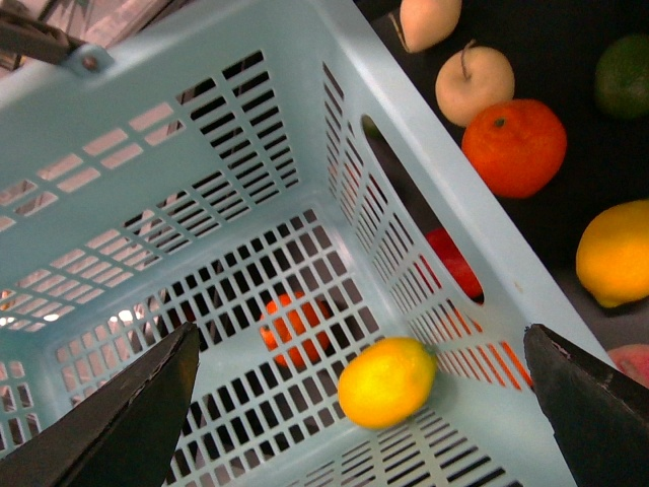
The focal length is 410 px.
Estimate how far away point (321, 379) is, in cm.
34.7
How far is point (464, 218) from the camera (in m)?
0.152
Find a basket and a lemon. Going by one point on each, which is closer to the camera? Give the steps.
Basket: pixel (456, 172), depth ≈ 15.8 cm
Lemon: pixel (387, 380), depth ≈ 28.1 cm
Depths: 15.8 < 28.1
Closer: basket
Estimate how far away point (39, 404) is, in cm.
34.1
